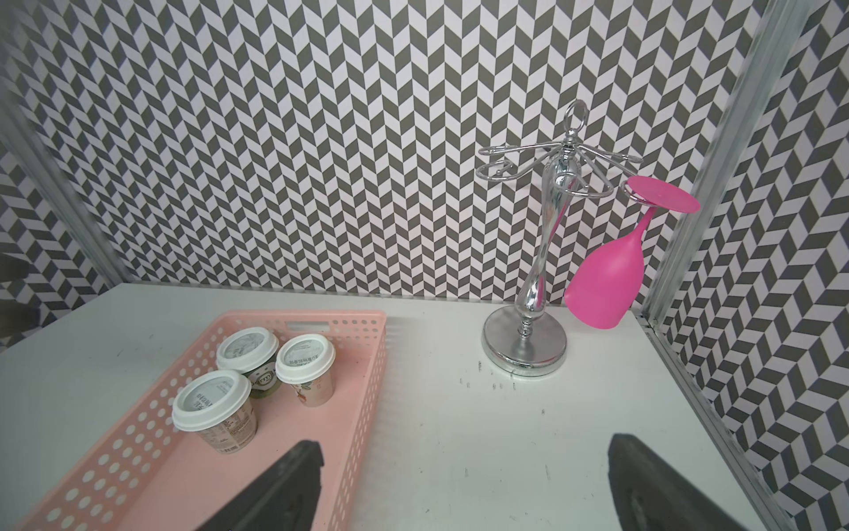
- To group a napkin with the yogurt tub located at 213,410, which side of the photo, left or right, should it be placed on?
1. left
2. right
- 1.
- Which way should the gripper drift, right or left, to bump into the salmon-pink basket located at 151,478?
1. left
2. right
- 1.
